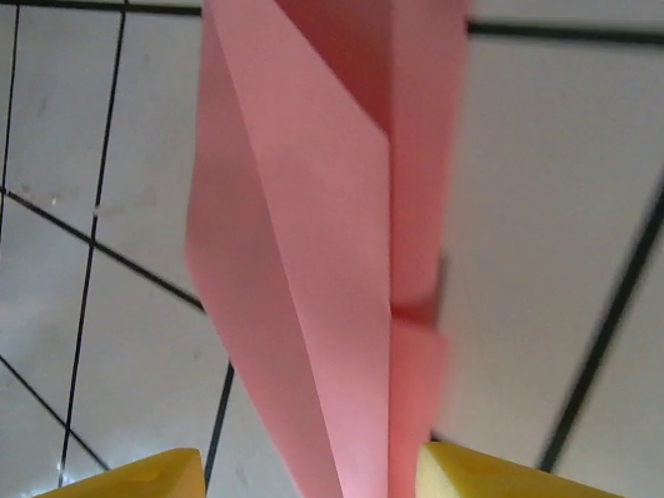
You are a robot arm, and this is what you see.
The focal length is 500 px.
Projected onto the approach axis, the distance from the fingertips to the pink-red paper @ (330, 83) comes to 9 centimeters.
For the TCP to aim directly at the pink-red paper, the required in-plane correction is 1 centimeter to the right and 6 centimeters up.
